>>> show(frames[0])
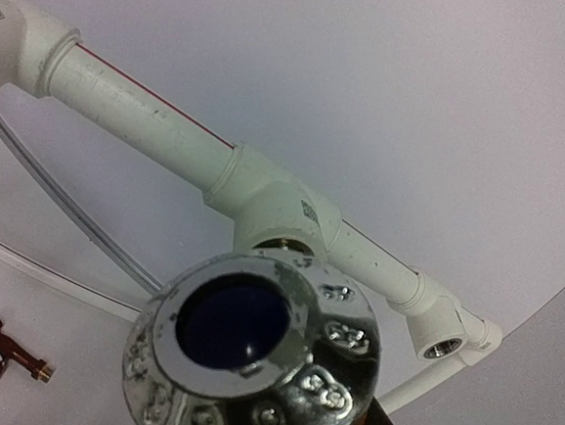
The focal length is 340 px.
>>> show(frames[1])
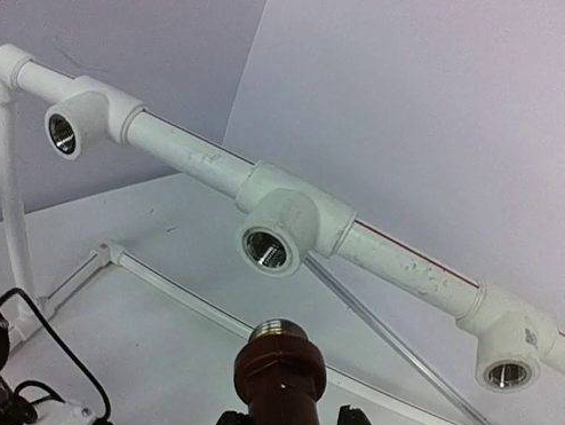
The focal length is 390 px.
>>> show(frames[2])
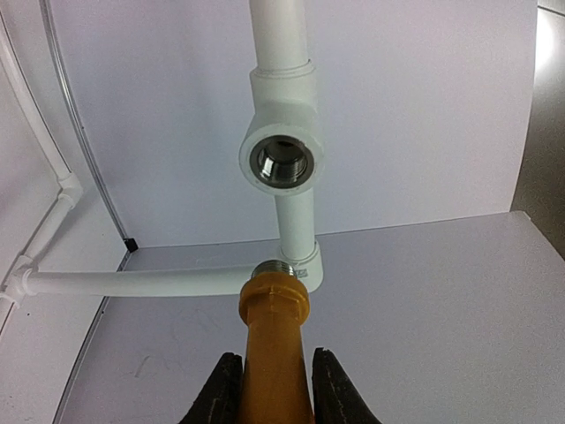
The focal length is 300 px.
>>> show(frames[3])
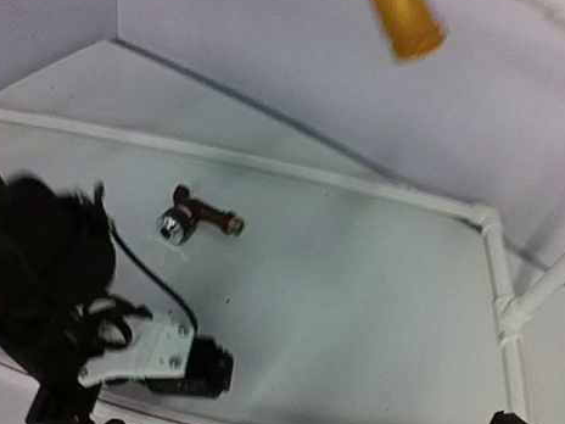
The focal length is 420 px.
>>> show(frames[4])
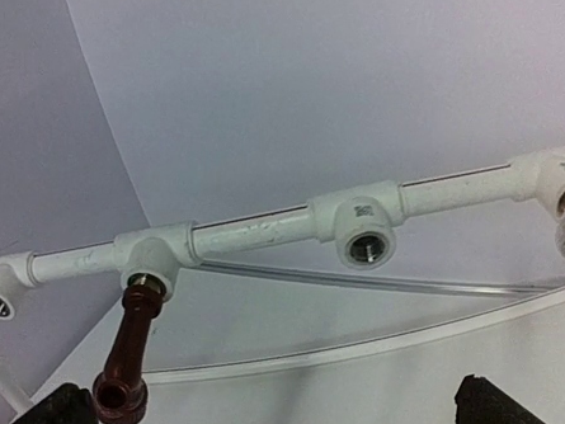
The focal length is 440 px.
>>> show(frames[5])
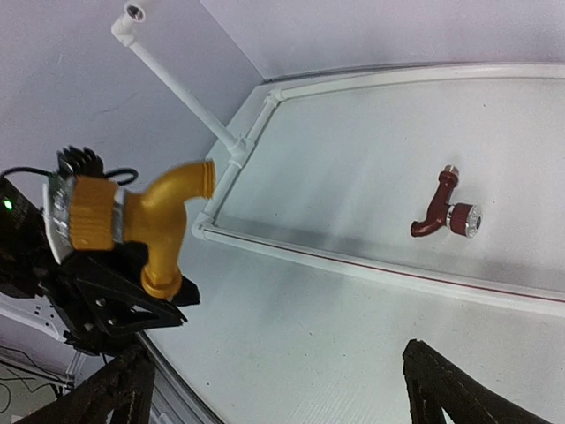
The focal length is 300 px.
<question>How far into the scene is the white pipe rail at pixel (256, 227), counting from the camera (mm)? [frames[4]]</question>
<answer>About 303mm.</answer>
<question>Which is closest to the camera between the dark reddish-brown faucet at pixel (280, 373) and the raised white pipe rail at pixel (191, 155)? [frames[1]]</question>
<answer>The dark reddish-brown faucet is closer.</answer>
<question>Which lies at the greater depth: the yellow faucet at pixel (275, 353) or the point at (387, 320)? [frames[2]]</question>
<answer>The point at (387, 320).</answer>
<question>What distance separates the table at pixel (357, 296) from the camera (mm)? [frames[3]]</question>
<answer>That's 494mm.</answer>
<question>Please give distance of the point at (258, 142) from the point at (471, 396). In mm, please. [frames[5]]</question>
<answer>That's roughly 669mm.</answer>
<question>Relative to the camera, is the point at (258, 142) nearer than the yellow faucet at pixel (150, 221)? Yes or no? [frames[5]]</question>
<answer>No.</answer>
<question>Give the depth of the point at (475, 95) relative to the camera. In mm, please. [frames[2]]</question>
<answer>Looks like 463mm.</answer>
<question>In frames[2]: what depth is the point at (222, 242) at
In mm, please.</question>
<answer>It's 665mm away.</answer>
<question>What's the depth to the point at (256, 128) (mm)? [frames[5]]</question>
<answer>The camera is 691mm from the point at (256, 128).</answer>
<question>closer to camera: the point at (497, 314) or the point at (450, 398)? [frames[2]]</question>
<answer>Should be the point at (450, 398).</answer>
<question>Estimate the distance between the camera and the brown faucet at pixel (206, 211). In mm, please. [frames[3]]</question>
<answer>Close to 525mm.</answer>
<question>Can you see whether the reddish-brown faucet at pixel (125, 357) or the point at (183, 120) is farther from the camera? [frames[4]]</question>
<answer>The point at (183, 120) is the farther one.</answer>
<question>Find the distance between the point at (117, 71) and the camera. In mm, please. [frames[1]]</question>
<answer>Somewhere near 632mm.</answer>
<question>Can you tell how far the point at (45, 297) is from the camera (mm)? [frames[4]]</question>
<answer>772mm or so.</answer>
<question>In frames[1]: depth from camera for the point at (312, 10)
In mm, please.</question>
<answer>It's 683mm away.</answer>
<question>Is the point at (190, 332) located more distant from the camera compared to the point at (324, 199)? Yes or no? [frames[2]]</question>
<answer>No.</answer>
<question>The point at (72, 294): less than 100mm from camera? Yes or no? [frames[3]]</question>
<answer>No.</answer>
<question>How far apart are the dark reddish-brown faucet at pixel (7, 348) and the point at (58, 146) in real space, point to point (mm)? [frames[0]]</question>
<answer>approx 392mm</answer>
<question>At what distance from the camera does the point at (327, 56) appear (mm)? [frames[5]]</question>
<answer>683mm or so.</answer>
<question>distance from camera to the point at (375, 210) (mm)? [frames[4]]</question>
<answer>That's 276mm.</answer>
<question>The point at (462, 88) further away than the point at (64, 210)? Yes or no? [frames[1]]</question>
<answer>No.</answer>
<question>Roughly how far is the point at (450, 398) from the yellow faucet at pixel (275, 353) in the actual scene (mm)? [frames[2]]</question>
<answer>My estimate is 400mm.</answer>
